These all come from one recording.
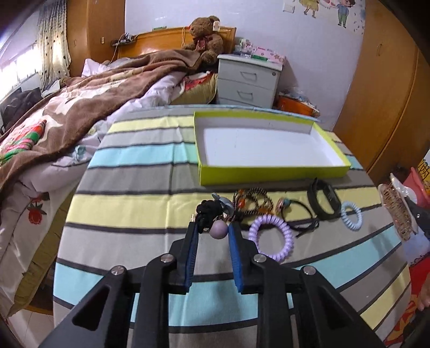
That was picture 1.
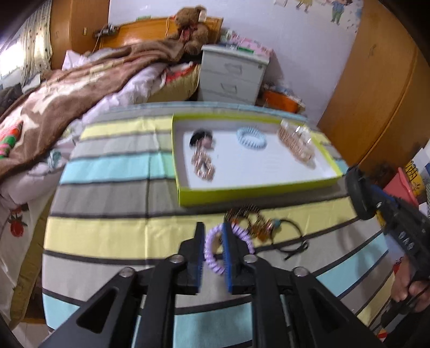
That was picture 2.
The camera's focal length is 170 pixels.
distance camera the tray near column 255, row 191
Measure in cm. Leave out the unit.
19.2
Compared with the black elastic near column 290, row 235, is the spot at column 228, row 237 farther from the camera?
No.
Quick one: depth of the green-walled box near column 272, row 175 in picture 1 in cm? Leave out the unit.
21.3
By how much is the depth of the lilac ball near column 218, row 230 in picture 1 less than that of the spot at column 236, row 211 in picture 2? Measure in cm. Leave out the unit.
7.2
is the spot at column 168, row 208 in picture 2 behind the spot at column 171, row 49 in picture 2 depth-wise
No.
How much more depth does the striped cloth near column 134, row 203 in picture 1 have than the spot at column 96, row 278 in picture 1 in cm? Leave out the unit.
6.6
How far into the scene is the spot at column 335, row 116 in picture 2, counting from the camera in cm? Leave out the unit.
92.0
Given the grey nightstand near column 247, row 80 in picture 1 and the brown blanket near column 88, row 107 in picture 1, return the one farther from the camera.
grey nightstand
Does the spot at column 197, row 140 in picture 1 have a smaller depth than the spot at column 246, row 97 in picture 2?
Yes.
